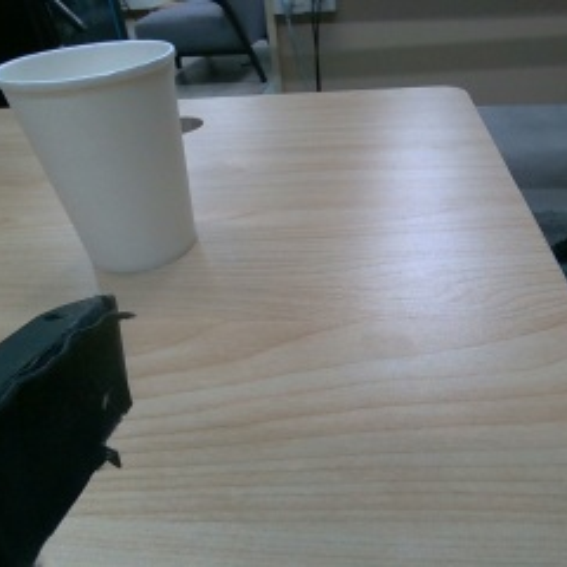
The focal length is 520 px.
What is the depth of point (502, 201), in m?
0.283
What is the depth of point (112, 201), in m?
0.220
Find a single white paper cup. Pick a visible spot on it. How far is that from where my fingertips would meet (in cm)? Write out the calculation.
Where the fingertips would meet: at (374, 313), depth ≈ 11.2 cm
Single white paper cup: at (107, 154), depth ≈ 20.7 cm
Forward = object depth - fingertip depth = 20.7 - 11.2 = 9.5 cm
Right of the fingertips ≈ -10.0 cm
Down from the fingertips ≈ -5.8 cm
Distance = √(forward² + right² + down²) = √(9.5² + (-10.0)² + (-5.8)²) = 15.0 cm
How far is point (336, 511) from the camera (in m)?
0.140
